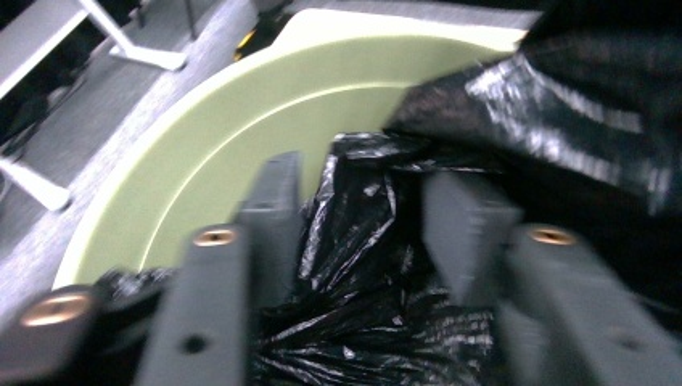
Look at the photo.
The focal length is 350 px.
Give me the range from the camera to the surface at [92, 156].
Approx. 146.1 cm.
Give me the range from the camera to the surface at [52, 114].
Approx. 166.1 cm.
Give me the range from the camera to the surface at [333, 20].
Approx. 49.1 cm.
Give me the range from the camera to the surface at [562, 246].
Approx. 7.0 cm.
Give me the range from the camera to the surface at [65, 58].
Approx. 168.9 cm.
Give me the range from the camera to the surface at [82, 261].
Approx. 14.1 cm.
